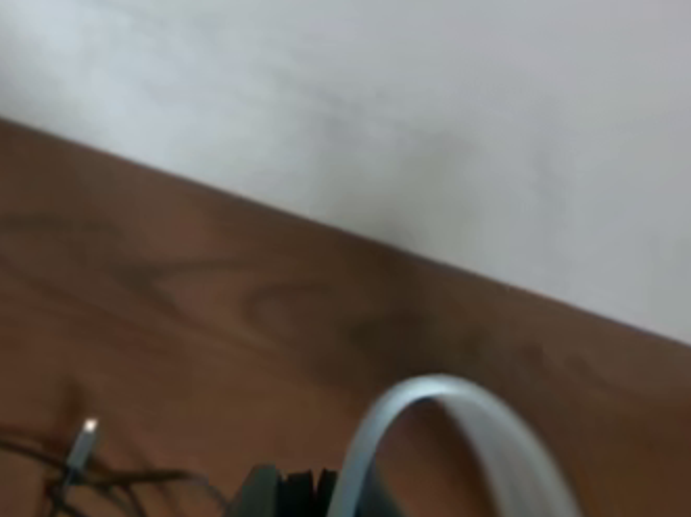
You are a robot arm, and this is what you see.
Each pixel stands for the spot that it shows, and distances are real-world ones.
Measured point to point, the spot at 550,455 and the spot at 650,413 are 0.204 m apart.
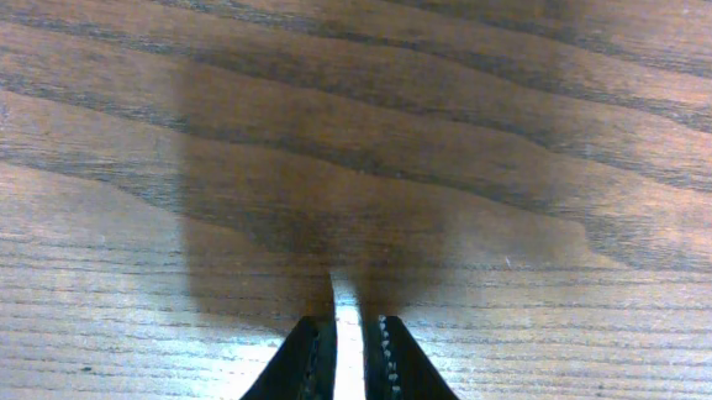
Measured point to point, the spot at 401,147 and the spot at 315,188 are 0.021 m apart.
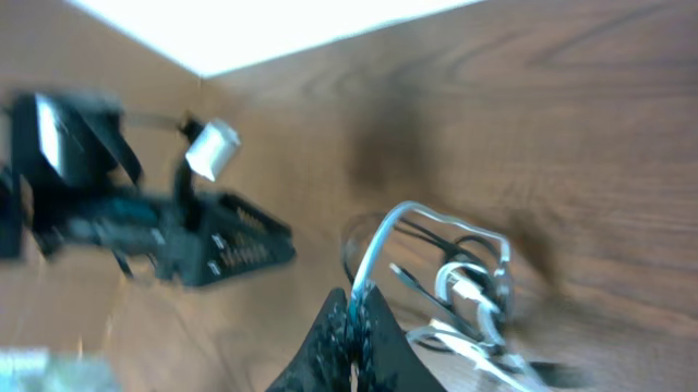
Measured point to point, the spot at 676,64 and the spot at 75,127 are 0.483 m apart.
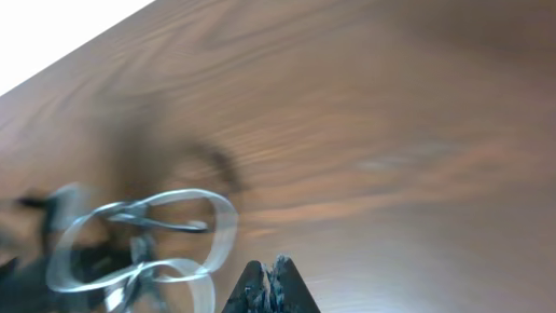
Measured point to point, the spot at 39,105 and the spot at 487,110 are 0.651 m apart.
